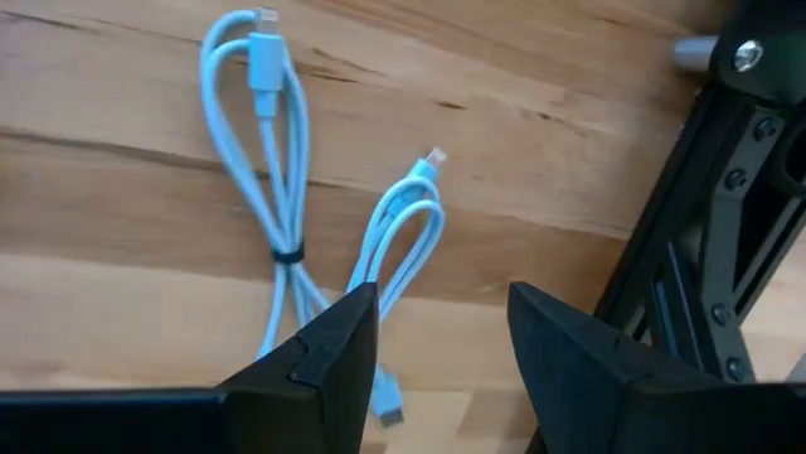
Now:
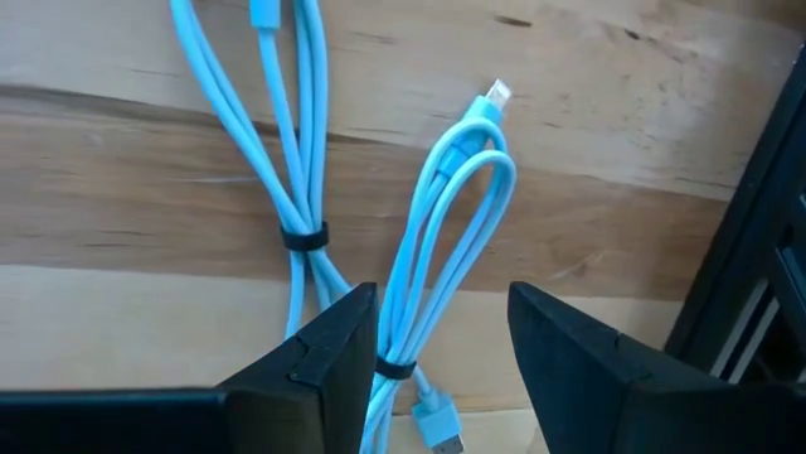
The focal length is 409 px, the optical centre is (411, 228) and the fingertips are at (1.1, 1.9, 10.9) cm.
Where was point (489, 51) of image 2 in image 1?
[430, 127]
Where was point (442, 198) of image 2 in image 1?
[388, 232]
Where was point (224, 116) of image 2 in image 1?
[232, 168]
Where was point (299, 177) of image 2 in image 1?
[284, 212]
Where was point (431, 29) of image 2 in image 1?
[387, 110]
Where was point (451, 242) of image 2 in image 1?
[396, 261]
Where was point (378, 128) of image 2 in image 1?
[345, 177]
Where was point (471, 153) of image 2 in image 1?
[412, 201]
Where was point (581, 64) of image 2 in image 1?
[503, 136]
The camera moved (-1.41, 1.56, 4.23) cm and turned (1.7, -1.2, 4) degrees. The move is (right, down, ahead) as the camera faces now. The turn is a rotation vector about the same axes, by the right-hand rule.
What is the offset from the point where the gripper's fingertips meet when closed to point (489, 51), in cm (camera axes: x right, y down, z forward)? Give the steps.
In image 1: (430, 127)
Lens distortion: small
With the camera's turn undone = (430, 127) rotated by (-1.7, 1.2, -4) degrees = (432, 138)
Disparity in y = 138 − 51 = 87 px
Pixels from centre = 138 − 228 = -90 px
Depth = (focal length × move down − pixels from centre × move ahead) / disparity = (409 × 1.56 − (-90) × 4.23) / 87 = (638.04 − (-380.7)) / 87 = 1018.74 / 87 = 11.7 cm
Right of the camera = (x − centre x) × depth / focal length = (489 − 411) × 11.7 / 409 = 2.2 cm
Down from the camera = (y − centre y) × depth / focal length = (51 − 228) × 11.7 / 409 = -5.1 cm
From the fingertips = (right, down, depth) − fingertips = (2.2, -5.1, 11.7) − (1.1, 1.9, 10.9) = (1.1, -7.0, 0.8) cm
If I closed now, would that point be between the fingertips? no
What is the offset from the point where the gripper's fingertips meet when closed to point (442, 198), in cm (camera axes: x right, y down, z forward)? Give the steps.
In image 1: (388, 232)
Lens distortion: small
With the camera's turn undone = (388, 232) rotated by (-1.7, 1.2, -4) degrees = (397, 245)
Disparity in y = 245 − 198 = 47 px
Pixels from centre = 245 − 228 = 17 px
Depth = (focal length × move down − pixels from centre × move ahead) / disparity = (409 × 1.56 − 17 × 4.23) / 47 = (638.04 − 71.91) / 47 = 566.13 / 47 = 12.0 cm
Right of the camera = (x − centre x) × depth / focal length = (442 − 411) × 12.0 / 409 = 0.9 cm
Down from the camera = (y − centre y) × depth / focal length = (198 − 228) × 12.0 / 409 = -0.9 cm
From the fingertips = (right, down, depth) − fingertips = (0.9, -0.9, 12.0) − (1.1, 1.9, 10.9) = (-0.2, -2.8, 1.1) cm
If I closed now, would that point be between the fingertips? no
